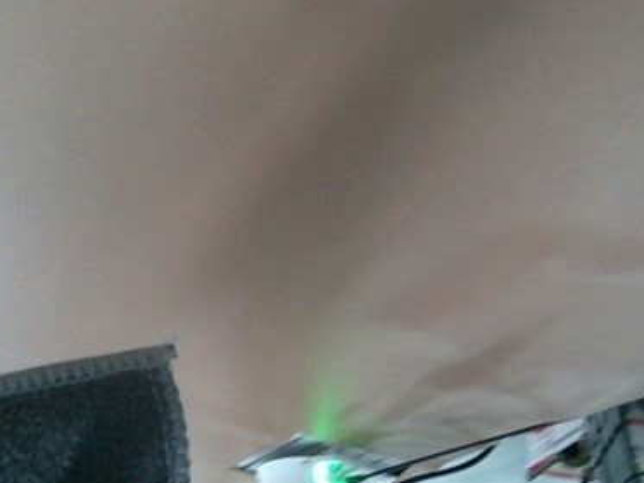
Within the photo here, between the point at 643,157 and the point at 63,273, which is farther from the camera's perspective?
the point at 63,273

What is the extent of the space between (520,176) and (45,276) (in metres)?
0.454

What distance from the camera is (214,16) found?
1.407 ft

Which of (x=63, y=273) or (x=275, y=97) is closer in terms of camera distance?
(x=275, y=97)

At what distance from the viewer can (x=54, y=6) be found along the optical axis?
42.4 cm

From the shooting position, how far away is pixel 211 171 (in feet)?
1.763

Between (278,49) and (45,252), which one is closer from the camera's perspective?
(278,49)

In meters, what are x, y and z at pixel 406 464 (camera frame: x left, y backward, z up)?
(-0.137, -1.054, -0.361)

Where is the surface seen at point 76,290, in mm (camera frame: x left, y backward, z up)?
(248, -674, -50)

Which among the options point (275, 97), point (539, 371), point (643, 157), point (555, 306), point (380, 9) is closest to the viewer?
point (380, 9)

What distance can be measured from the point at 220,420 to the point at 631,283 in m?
0.568

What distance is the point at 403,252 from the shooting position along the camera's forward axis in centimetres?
61.5

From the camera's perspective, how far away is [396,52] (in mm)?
447

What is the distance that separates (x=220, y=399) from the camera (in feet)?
2.879

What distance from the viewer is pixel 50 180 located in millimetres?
548

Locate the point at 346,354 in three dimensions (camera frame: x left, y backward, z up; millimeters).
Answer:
(-28, -771, -132)

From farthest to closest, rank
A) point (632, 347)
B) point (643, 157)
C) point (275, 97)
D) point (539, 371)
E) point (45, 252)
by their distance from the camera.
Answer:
point (539, 371), point (632, 347), point (45, 252), point (643, 157), point (275, 97)

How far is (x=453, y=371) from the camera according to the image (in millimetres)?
802

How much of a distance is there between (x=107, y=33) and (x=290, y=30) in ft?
0.387

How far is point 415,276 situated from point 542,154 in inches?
7.22

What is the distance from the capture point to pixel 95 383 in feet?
0.512

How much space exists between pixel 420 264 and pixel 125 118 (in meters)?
0.296

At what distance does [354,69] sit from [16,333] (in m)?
0.516
